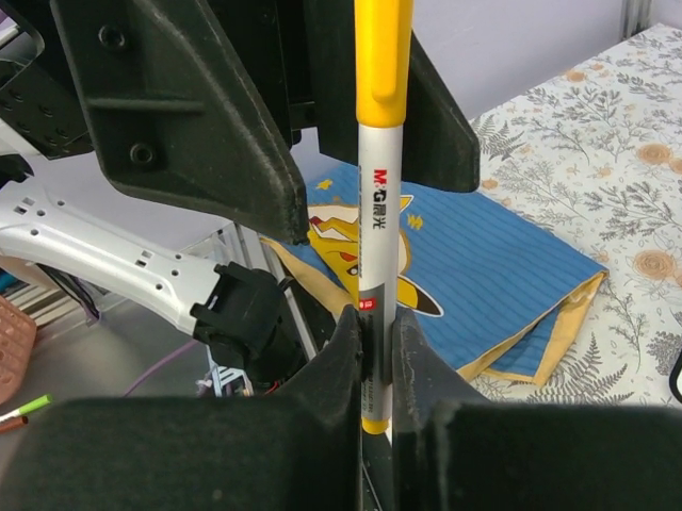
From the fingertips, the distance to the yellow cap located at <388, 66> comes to eight centimetres.
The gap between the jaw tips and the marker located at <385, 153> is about six centimetres.
